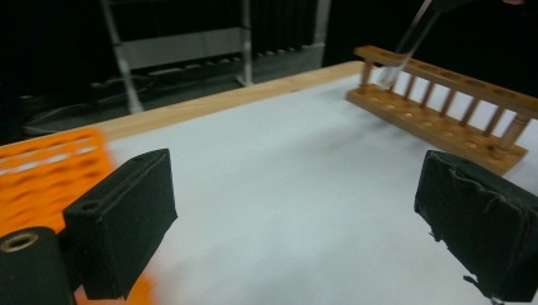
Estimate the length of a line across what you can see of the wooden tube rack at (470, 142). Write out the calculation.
Physical span ≈ 21.4 cm
Opposite edges: (359, 85), (517, 135)
Span in pixels = √((517 − 359)² + (135 − 85)²) = 166 px
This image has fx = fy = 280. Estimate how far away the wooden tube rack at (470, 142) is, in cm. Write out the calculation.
Depth = focal length × physical span / span in pixels = 280 × 21.4 / 166 = 36.1 cm
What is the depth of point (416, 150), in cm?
35.7
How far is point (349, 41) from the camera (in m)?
1.415
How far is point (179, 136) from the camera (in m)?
0.371
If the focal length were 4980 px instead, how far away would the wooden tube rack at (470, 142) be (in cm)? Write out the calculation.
Depth = focal length × physical span / span in pixels = 4980 × 21.4 / 166 = 642.0 cm
